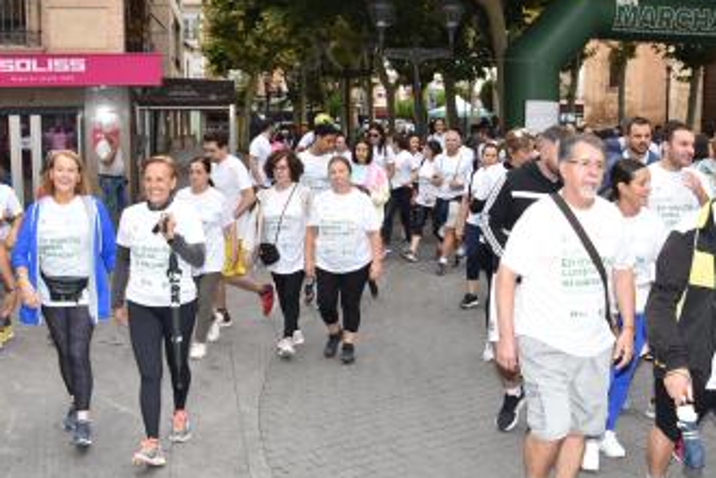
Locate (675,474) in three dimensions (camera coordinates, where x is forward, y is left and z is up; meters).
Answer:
(6.28, -1.81, -1.34)

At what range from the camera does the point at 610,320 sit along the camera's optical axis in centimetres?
520

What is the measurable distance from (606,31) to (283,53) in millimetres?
26651

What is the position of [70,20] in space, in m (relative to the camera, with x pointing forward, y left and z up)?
(19.41, 4.92, 3.72)

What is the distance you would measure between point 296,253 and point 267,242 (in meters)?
0.26

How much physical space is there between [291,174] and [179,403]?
3.45 m

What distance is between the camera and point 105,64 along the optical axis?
18943 mm

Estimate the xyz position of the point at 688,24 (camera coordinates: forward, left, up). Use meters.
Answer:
(19.98, -5.85, 3.77)

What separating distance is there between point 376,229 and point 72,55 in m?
11.4

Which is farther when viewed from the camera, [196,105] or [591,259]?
[196,105]

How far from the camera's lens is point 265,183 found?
51.9ft

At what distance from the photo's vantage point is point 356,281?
9.25 metres

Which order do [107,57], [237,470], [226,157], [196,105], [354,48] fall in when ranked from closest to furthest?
[237,470] < [226,157] < [107,57] < [196,105] < [354,48]

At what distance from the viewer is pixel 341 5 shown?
77.4 feet

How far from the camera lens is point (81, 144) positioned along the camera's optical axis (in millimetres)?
19760

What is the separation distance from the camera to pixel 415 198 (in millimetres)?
16329

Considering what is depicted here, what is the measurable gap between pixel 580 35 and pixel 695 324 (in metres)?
14.9

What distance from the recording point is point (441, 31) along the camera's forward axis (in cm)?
2981

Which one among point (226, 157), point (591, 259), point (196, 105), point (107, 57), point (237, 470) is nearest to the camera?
point (591, 259)

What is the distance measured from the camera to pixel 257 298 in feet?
43.3

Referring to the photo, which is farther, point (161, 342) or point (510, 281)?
point (161, 342)

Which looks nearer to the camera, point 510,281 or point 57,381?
point 510,281

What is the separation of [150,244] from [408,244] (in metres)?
10.9
